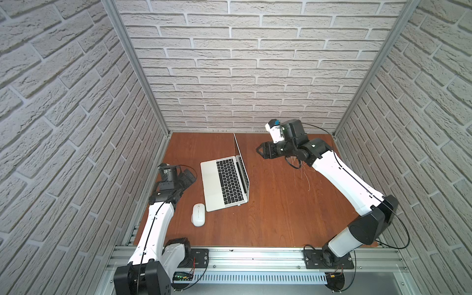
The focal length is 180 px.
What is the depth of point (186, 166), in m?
0.707
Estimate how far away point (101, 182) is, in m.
0.692
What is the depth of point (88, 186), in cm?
63.4
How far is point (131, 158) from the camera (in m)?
0.880
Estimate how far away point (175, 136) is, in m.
1.220
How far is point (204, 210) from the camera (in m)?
0.873
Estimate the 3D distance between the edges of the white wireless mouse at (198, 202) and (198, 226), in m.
0.109
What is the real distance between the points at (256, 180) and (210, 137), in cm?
44.1
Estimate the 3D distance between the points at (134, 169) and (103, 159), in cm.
21.6
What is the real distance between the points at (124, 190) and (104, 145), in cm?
25.0
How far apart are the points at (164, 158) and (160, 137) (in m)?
0.184
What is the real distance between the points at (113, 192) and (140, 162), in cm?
23.7
